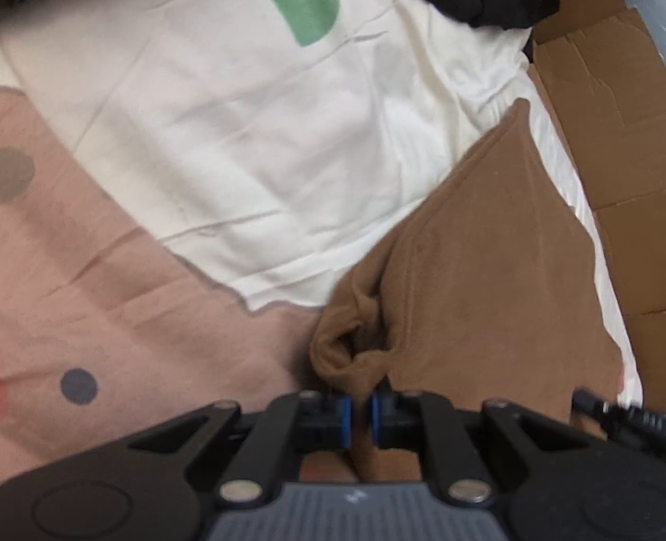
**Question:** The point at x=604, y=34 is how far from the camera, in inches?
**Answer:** approximately 16.6 in

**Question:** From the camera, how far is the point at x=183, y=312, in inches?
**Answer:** approximately 4.9 in

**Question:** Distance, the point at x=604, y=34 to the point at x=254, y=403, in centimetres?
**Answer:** approximately 68.4 cm

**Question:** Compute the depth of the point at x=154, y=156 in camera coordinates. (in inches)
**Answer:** approximately 5.1 in

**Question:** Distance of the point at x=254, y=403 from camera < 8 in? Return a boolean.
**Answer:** true

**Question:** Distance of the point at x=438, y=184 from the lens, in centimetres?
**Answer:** approximately 23.8 cm

